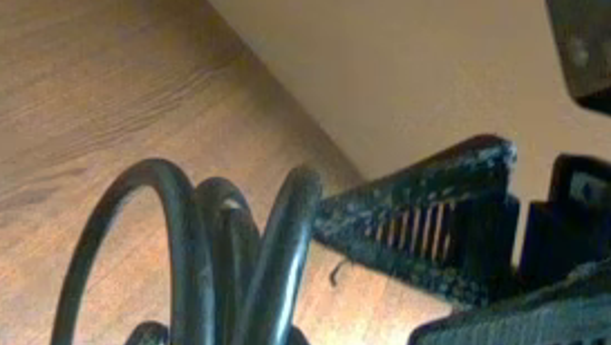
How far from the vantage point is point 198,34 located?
83.4 cm

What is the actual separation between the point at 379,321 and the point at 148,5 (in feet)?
1.383

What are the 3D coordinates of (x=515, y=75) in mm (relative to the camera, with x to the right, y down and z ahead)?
(229, -108, 818)

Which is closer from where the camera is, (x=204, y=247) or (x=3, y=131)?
(x=204, y=247)

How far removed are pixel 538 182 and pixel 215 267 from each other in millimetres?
805

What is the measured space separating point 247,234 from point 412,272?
0.182m

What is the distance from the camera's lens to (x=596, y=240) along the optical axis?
0.782 feet

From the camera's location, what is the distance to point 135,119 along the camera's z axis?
66.9cm

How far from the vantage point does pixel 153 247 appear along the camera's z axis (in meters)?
0.597

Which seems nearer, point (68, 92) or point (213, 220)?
point (213, 220)

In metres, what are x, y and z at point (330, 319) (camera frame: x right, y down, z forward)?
(0.021, 0.138, 0.714)

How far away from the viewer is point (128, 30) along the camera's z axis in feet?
2.434

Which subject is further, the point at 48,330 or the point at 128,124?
the point at 128,124

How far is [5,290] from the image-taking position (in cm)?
47.5

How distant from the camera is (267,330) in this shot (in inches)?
3.47

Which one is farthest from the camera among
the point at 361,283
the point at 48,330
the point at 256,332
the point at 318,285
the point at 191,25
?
the point at 191,25

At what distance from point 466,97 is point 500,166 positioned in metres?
0.588

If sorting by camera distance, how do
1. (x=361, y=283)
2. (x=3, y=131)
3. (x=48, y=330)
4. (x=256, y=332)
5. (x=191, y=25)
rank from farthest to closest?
(x=191, y=25) > (x=361, y=283) > (x=3, y=131) > (x=48, y=330) > (x=256, y=332)

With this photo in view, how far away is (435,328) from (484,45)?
2.259 feet

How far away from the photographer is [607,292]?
171 mm

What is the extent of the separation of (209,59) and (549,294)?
2.265 feet

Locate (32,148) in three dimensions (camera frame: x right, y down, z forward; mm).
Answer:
(-216, -18, 558)

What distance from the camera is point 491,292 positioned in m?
0.282
